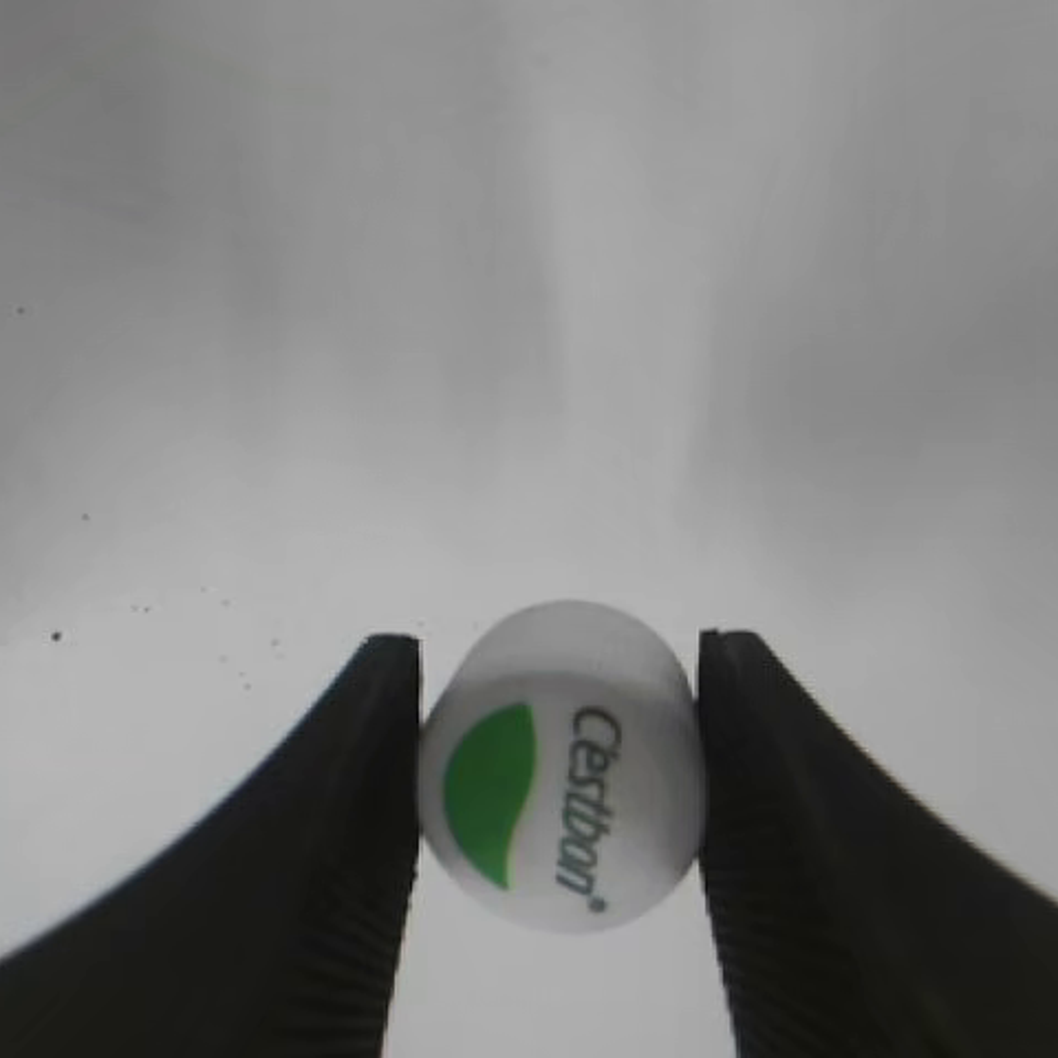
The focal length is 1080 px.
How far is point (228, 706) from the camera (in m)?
0.18
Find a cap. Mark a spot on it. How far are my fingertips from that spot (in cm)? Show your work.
Where the fingertips would meet: pixel (563, 715), depth ≈ 12.1 cm
Cap: pixel (563, 796), depth ≈ 10.5 cm
Forward = object depth - fingertip depth = 10.5 - 12.1 = -1.6 cm
Right of the fingertips ≈ 0.0 cm
Down from the fingertips ≈ 0.5 cm
Total distance = √(forward² + right² + down²) = √((-1.6)² + 0.0² + 0.5²) = 1.7 cm
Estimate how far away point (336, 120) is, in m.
0.15
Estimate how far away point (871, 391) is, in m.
0.15
